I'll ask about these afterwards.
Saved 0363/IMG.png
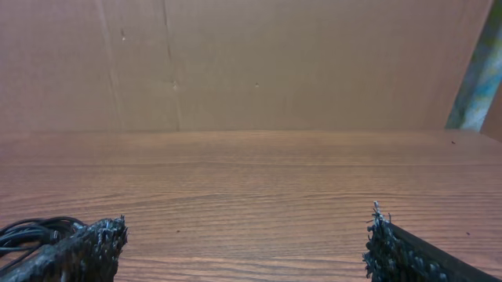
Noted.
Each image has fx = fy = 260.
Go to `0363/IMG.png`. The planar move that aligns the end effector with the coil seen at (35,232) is 26.4 centimeters left and 16.2 centimeters down.
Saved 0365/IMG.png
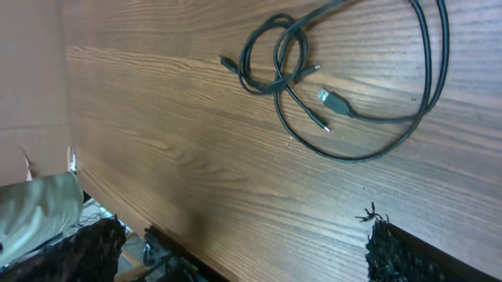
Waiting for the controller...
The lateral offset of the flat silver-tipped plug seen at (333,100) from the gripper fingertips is 9.1 centimeters right.
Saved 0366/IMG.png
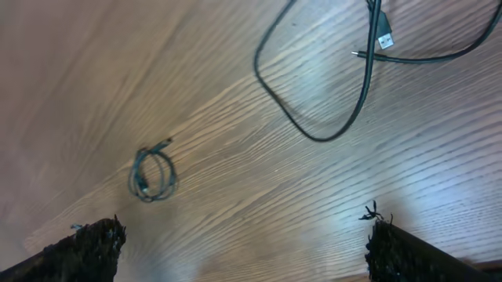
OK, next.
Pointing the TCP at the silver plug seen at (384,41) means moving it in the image up.
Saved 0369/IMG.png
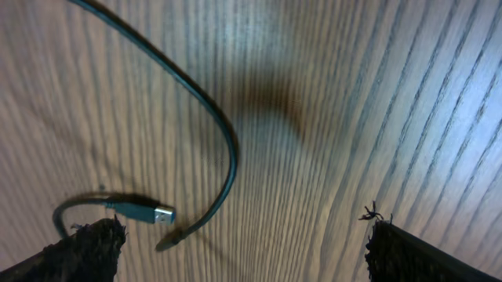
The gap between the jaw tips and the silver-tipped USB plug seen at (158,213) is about 10.4 centimeters.
